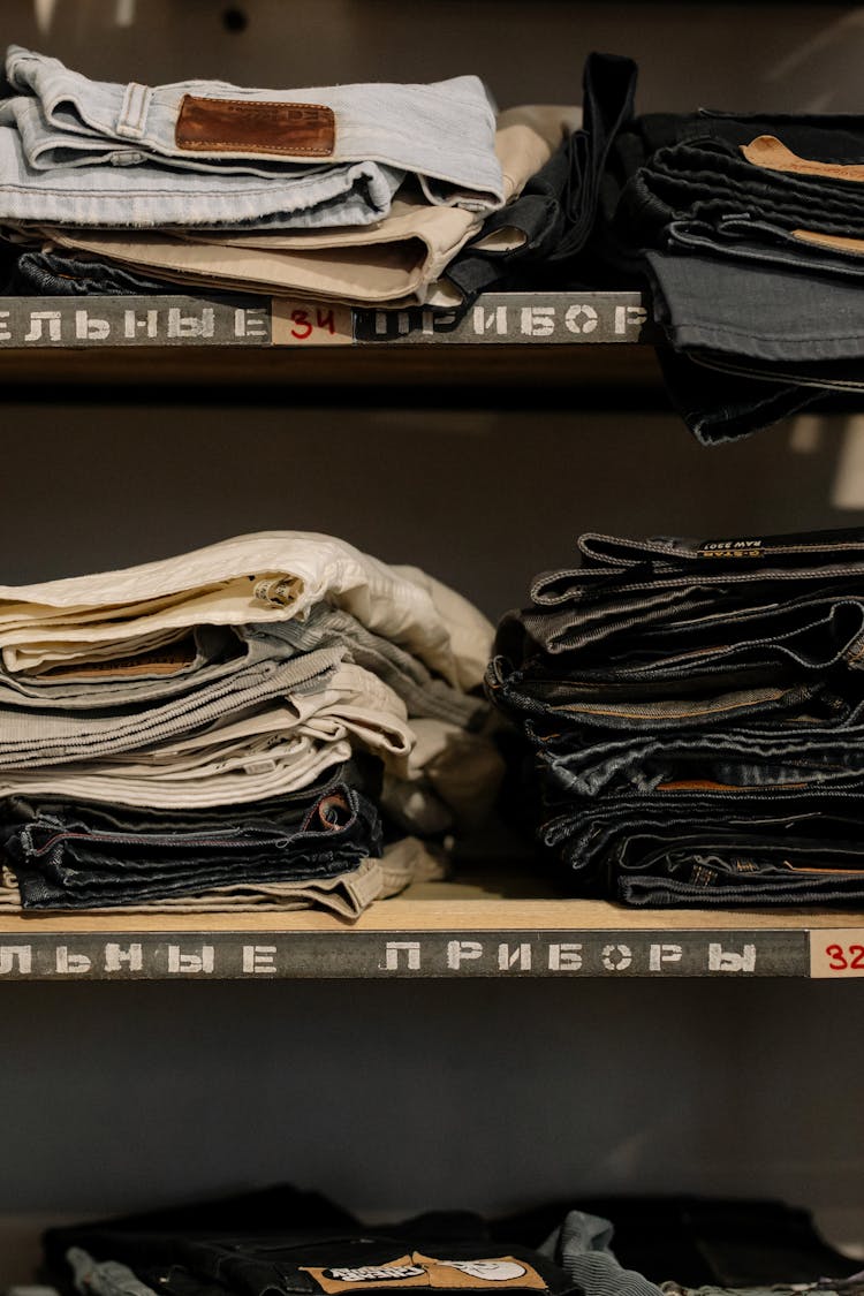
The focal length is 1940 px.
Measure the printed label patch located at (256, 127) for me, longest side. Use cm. 7.8 cm
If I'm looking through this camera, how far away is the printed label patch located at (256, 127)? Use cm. 96.5 cm
